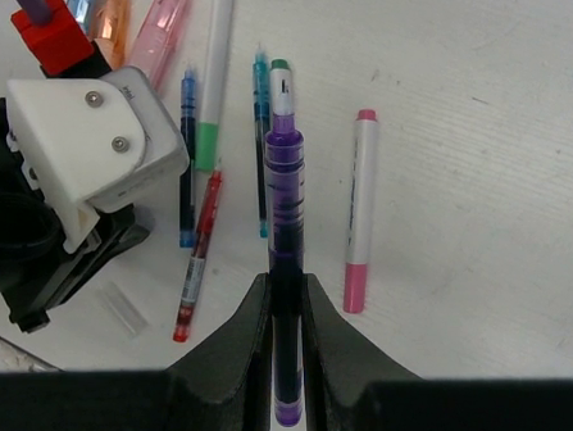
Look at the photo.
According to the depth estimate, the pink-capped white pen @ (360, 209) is 30.5 cm from the camera.
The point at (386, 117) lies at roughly 30.4 cm from the camera.
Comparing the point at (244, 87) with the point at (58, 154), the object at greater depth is the point at (244, 87).
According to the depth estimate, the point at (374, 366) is 8.3 cm from the camera.
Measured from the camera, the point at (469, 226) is 29.4 cm away.
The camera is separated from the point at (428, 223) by 30.0 cm.
